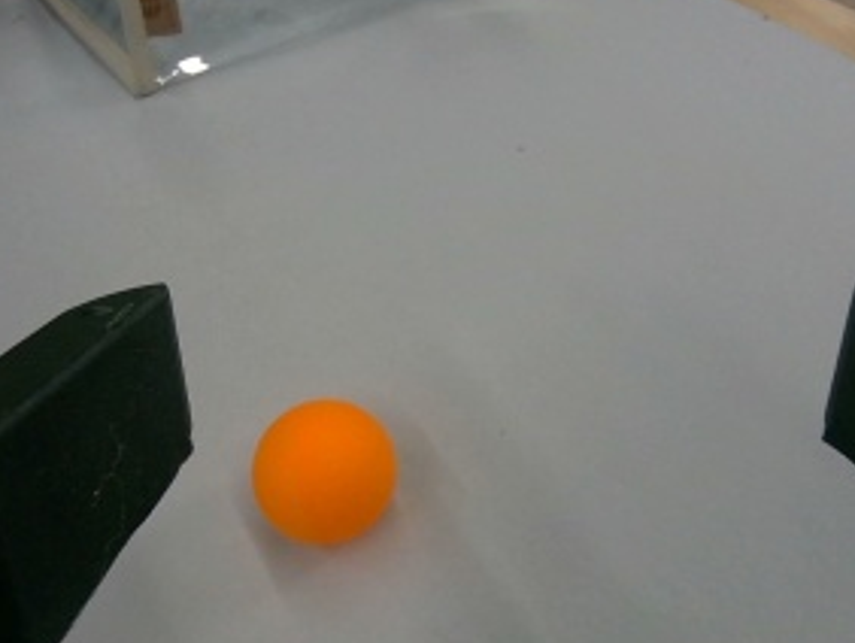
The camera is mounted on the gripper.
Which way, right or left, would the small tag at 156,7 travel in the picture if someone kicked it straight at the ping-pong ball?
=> Right
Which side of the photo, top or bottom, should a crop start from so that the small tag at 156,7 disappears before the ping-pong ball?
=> Top
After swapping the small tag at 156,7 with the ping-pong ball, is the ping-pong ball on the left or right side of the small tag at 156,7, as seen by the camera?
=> Left
